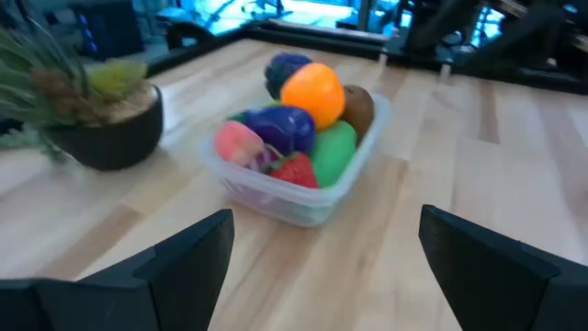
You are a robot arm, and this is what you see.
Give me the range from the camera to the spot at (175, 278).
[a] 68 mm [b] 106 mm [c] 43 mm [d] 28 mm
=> [a]
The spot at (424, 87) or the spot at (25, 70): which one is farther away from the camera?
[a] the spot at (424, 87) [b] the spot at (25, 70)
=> [a]
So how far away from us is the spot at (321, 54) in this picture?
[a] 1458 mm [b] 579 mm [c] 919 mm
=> [b]
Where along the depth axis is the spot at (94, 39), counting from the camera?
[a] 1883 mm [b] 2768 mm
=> [b]
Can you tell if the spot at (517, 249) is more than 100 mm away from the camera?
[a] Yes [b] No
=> [b]
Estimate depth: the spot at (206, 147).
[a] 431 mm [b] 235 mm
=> [b]
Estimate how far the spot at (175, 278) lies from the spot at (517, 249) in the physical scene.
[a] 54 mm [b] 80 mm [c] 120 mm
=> [b]
